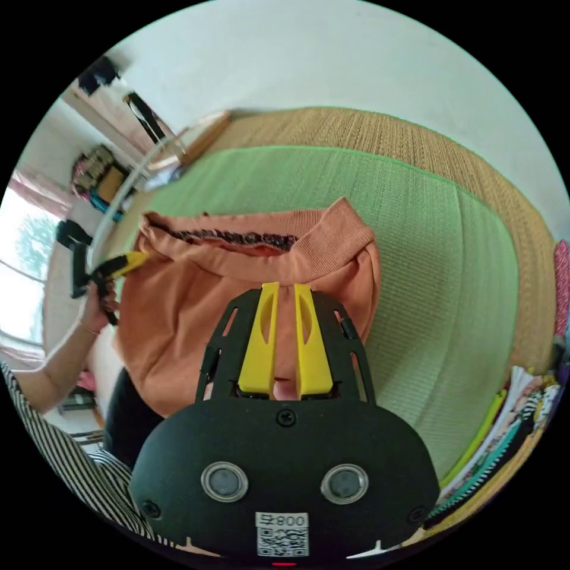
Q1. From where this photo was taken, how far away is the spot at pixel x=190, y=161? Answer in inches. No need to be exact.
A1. 19 in

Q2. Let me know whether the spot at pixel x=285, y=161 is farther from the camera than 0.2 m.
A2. yes

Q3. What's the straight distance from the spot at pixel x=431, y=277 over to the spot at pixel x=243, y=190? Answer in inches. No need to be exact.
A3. 17 in

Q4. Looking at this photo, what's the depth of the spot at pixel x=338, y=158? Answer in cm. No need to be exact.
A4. 31 cm

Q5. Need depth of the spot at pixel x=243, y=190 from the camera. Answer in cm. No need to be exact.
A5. 36 cm

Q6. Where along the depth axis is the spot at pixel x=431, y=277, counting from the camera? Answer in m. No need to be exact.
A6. 0.22 m

